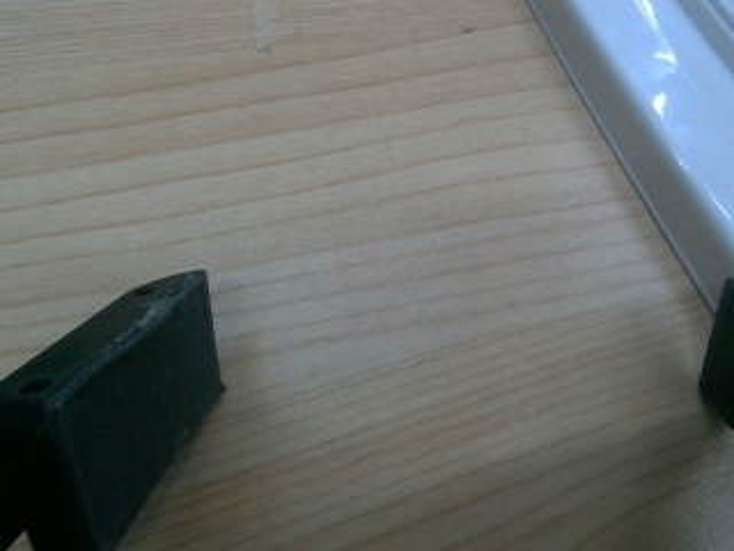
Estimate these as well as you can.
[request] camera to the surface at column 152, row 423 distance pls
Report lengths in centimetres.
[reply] Estimated at 7.1 centimetres.
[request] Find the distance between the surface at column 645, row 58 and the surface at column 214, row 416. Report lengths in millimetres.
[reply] That's roughly 131 millimetres.
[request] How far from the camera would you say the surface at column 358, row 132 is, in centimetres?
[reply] Approximately 12.4 centimetres.
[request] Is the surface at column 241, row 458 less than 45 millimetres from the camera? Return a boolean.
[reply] False
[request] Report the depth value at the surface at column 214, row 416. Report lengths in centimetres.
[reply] The depth is 9.8 centimetres.
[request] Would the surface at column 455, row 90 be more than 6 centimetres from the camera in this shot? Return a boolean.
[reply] True
